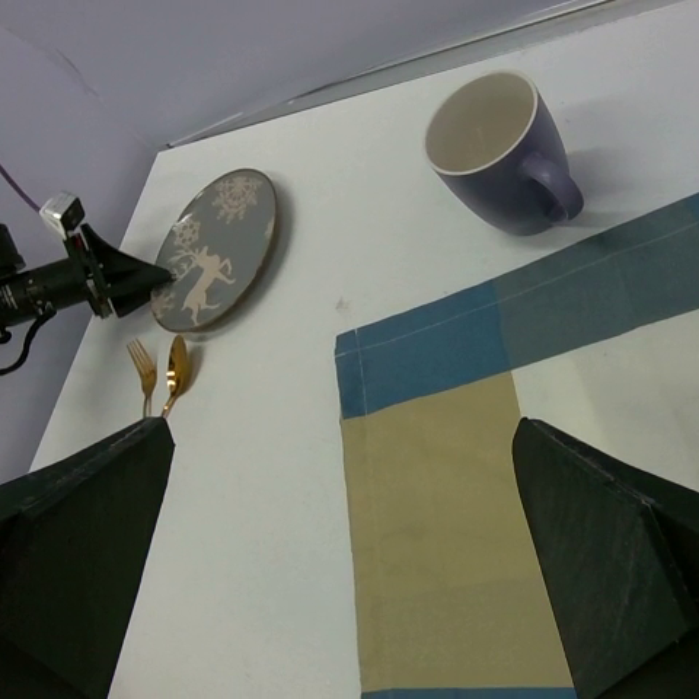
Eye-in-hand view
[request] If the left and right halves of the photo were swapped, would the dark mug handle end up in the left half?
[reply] yes
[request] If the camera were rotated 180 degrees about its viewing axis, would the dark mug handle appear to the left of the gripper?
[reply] yes
